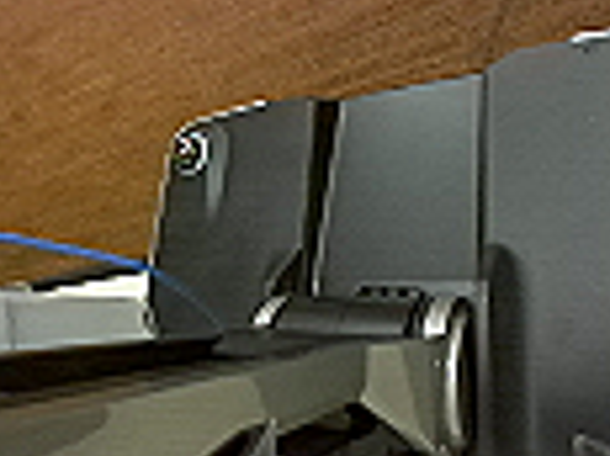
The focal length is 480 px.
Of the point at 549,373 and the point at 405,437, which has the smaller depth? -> point at 405,437
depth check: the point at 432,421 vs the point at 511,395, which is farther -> point at 511,395
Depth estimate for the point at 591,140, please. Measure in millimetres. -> 384
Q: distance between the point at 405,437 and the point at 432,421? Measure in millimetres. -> 24
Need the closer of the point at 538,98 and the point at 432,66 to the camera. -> point at 538,98
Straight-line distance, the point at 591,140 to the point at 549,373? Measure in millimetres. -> 199
